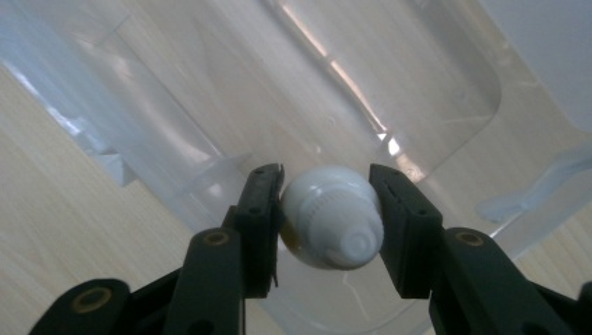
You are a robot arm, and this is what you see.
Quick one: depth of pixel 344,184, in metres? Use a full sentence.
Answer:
Seen from the camera, pixel 344,184 lies at a depth of 0.086 meters.
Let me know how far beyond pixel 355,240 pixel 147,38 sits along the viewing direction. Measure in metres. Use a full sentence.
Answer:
The distance from the camera to pixel 147,38 exceeds that to pixel 355,240 by 0.130 meters.
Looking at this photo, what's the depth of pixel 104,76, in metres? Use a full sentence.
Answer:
The camera sees pixel 104,76 at a depth of 0.204 meters.
